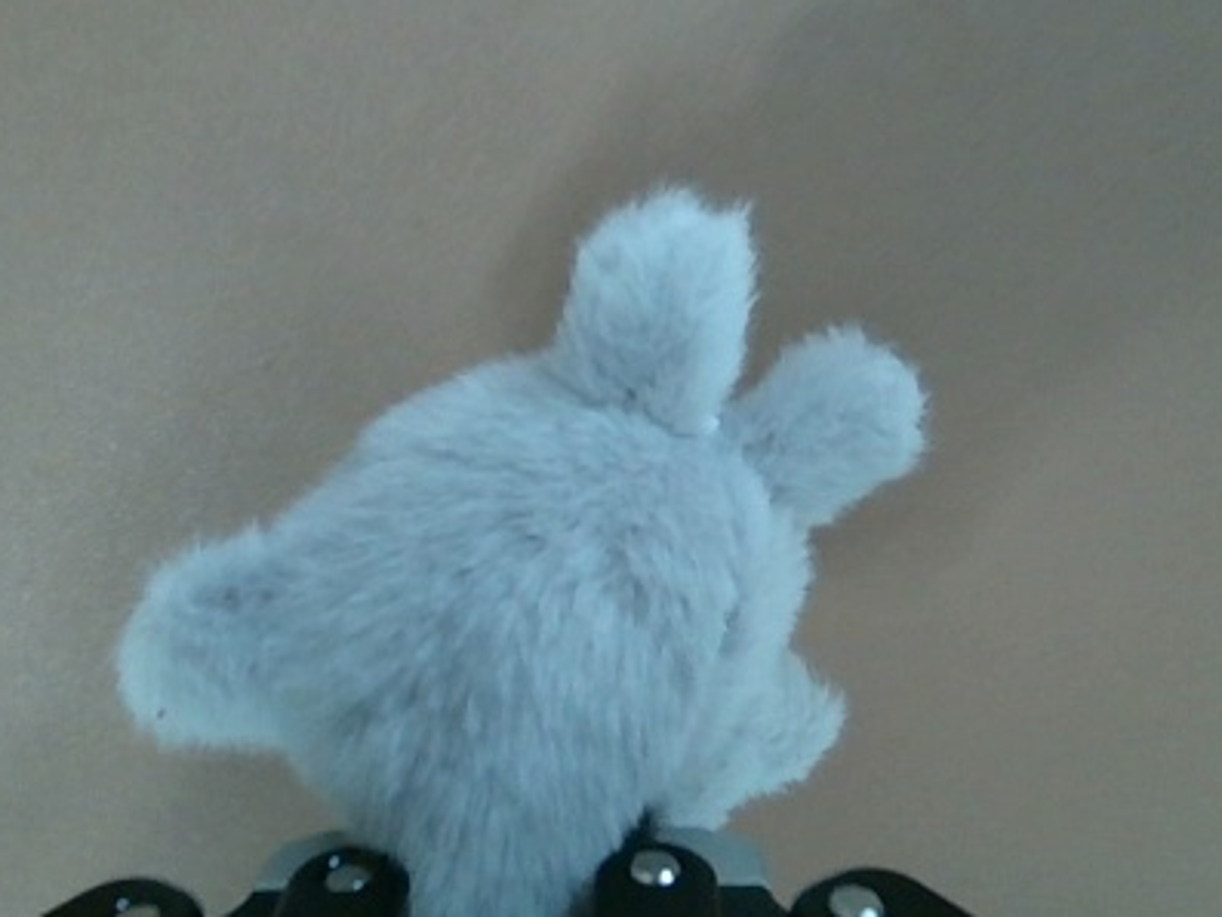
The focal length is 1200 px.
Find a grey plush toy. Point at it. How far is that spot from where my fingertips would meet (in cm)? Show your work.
Where the fingertips would meet: pixel (528, 776), depth ≈ 16.4 cm
Grey plush toy: pixel (543, 632), depth ≈ 12.5 cm
Ahead = object depth − fingertip depth = 12.5 − 16.4 = -3.9 cm
Right of the fingertips ≈ 0.4 cm
Down from the fingertips ≈ -3.0 cm
Distance = √(ahead² + right² + down²) = √((-3.9)² + 0.4² + (-3.0)²) = 4.9 cm
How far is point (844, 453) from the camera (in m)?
0.16
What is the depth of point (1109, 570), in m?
0.23
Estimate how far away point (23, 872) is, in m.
0.23
